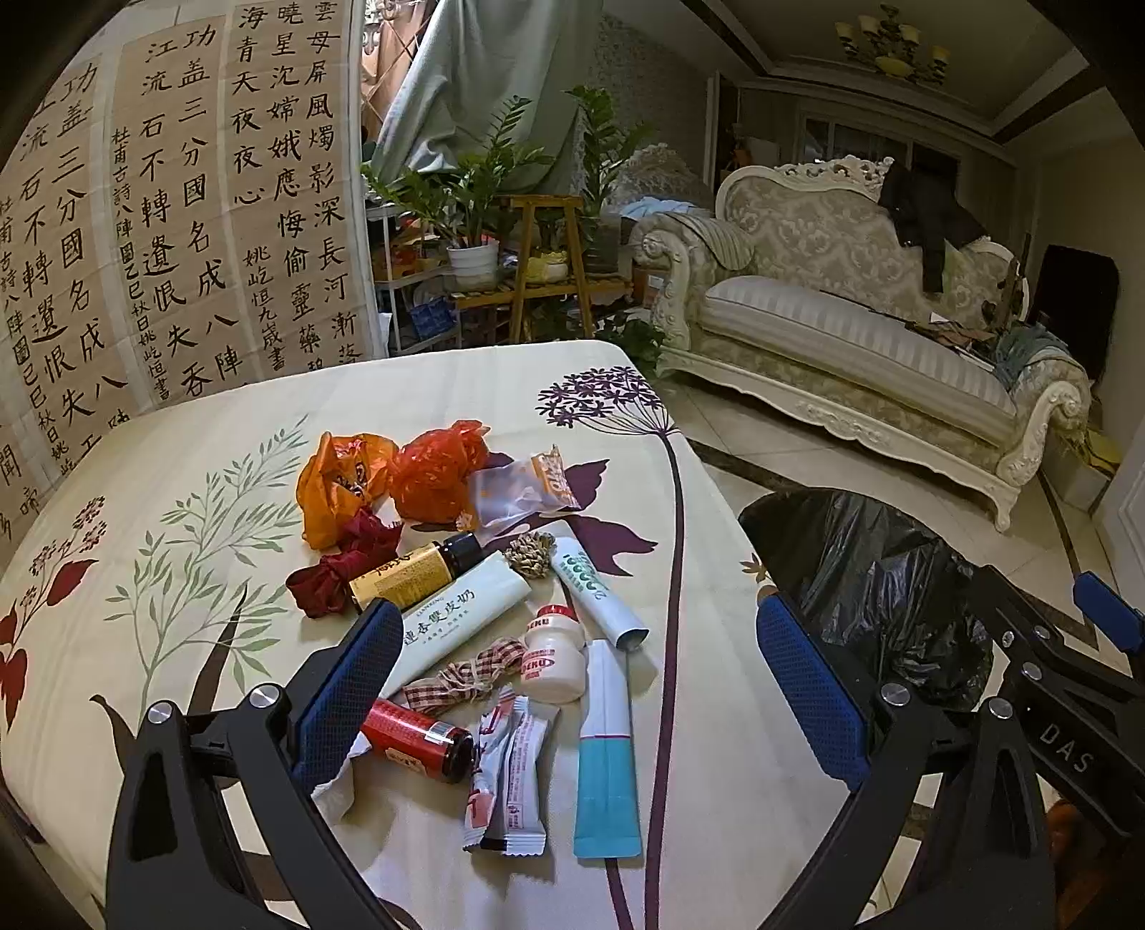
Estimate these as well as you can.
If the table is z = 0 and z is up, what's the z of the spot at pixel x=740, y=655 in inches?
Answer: 0.0 inches
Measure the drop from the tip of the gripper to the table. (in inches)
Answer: 2.8 inches
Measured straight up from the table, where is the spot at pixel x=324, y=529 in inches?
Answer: 0.8 inches
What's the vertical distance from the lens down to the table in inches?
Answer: 7.0 inches
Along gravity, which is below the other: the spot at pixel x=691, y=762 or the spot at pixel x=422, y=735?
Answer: the spot at pixel x=691, y=762
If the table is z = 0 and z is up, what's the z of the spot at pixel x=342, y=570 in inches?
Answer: 0.8 inches
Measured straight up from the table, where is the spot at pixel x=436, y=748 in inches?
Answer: 0.9 inches
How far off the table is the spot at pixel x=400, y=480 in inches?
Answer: 1.2 inches
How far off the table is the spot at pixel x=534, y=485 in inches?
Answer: 0.6 inches
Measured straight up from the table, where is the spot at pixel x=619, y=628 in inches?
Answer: 0.8 inches
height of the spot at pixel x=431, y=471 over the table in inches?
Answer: 1.4 inches
